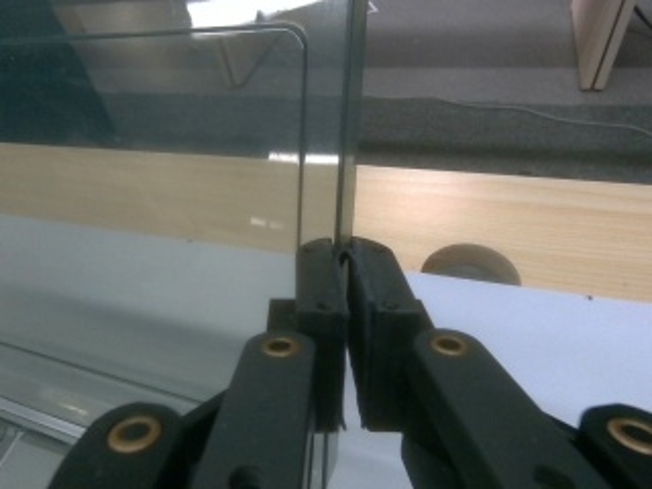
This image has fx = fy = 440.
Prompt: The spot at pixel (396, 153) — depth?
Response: 52.3 in

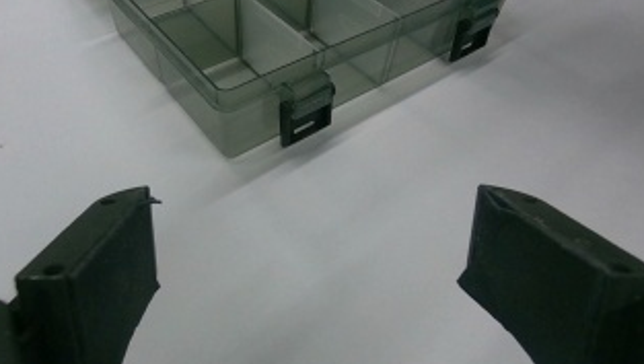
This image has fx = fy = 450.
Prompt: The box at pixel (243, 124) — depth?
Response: 7.4 in

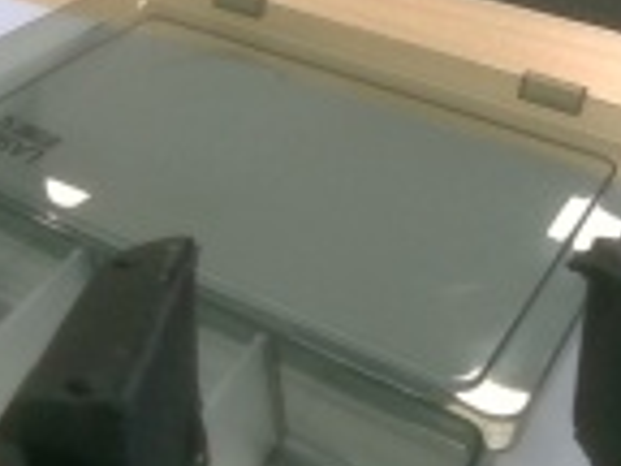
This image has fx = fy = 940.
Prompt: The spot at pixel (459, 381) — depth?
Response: 8.9 in

